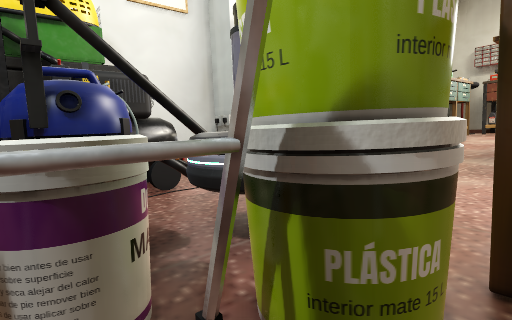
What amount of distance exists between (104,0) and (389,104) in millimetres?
2292

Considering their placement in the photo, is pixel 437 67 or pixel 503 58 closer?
pixel 437 67

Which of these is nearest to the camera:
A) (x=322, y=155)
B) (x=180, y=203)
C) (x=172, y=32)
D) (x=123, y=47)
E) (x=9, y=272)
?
(x=322, y=155)

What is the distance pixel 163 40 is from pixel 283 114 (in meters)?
2.24

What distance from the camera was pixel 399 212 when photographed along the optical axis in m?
0.30

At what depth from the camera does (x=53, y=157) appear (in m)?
0.20

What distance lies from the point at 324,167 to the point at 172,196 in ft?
3.54

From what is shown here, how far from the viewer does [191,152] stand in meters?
0.27

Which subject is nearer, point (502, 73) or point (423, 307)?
point (423, 307)

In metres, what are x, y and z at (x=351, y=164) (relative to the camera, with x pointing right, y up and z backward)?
(0.094, -0.004, -0.295)

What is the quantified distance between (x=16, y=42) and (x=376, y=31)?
5.587 ft

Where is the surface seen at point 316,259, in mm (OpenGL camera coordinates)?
(66, -109, -328)

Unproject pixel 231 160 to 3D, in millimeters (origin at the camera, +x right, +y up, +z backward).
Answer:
(-25, -1, -309)

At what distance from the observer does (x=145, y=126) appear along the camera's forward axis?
141.2 cm

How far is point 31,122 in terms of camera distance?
0.76m

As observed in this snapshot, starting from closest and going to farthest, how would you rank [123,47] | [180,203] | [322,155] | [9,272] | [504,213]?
[322,155]
[9,272]
[504,213]
[180,203]
[123,47]

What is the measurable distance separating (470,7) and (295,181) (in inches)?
277.65

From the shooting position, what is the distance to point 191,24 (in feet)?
7.89

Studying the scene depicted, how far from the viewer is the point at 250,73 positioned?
0.28m

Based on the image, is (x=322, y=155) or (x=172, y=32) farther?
(x=172, y=32)

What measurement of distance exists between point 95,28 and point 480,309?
1.93 meters

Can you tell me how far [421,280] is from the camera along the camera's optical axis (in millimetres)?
327

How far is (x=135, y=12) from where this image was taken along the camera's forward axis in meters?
2.13
